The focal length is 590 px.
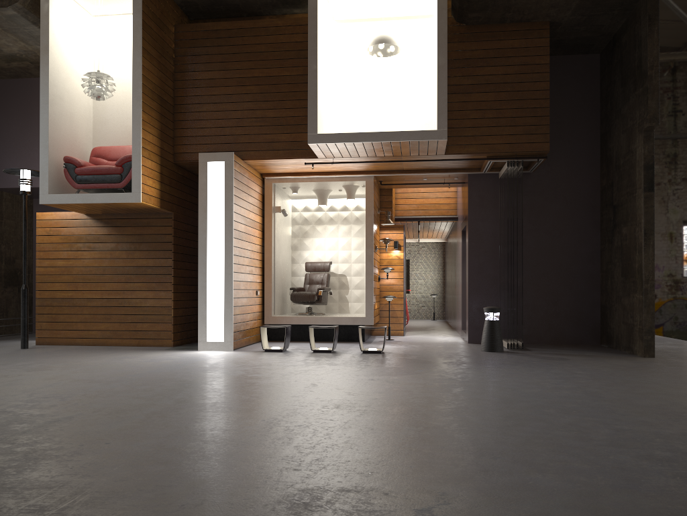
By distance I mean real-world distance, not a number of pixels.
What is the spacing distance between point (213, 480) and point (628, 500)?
75.4 inches

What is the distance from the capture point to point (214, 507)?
8.30 feet

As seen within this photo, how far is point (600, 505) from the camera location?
256 centimetres

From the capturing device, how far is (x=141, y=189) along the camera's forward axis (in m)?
8.71

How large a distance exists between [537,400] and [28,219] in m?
11.8

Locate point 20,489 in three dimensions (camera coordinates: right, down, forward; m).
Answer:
(-1.50, 0.93, 2.76)

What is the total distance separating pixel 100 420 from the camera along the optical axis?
4.22 metres

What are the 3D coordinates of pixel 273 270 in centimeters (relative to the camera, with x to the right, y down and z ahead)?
(-130, -32, 1102)

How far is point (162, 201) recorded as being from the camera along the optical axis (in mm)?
9414

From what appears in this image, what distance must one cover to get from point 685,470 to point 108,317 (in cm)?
899

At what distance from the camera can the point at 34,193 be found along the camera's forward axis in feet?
40.5

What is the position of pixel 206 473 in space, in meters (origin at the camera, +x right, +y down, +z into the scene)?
(-0.69, 0.94, 3.01)

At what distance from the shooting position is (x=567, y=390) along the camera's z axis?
5582 mm

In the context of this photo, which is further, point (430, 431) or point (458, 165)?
point (458, 165)

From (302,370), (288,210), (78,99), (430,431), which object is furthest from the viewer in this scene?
(288,210)

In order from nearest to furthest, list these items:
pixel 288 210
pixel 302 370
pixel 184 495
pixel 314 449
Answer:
pixel 184 495
pixel 314 449
pixel 302 370
pixel 288 210

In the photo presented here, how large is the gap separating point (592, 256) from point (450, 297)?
20.6 feet

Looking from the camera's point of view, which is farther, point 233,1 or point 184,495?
point 233,1

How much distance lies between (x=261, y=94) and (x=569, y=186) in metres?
5.51

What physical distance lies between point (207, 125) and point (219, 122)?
8.3 inches

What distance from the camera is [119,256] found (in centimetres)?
996

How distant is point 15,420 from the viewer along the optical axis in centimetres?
422

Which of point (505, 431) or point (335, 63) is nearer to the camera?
point (505, 431)
